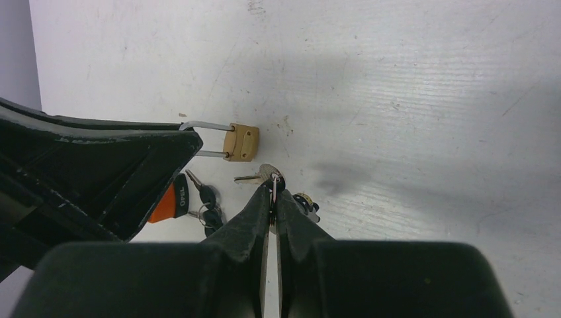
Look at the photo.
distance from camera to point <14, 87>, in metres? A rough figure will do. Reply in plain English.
The depth of point <14, 87> is 0.51 metres.

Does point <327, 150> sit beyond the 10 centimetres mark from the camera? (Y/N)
Y

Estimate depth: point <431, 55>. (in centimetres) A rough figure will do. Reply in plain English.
The range from the camera to point <431, 55> is 16 centimetres.

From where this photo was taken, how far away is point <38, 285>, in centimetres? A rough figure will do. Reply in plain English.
Along the camera's viewing axis, point <38, 285> is 3 centimetres out.

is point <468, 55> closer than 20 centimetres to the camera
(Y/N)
Y

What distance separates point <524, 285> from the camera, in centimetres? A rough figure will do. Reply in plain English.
From the lens, point <524, 285> is about 16 centimetres away.

